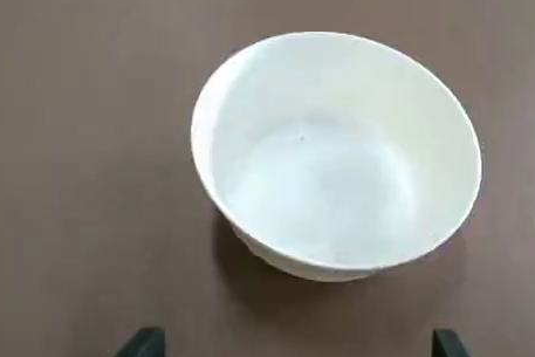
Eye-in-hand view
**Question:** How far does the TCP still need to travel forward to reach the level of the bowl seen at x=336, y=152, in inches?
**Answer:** 3.4 inches

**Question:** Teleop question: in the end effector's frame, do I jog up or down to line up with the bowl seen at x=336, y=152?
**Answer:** up

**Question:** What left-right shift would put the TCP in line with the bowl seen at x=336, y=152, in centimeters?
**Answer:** right by 1.3 centimeters

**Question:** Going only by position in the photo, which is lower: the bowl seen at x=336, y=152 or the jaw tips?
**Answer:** the jaw tips

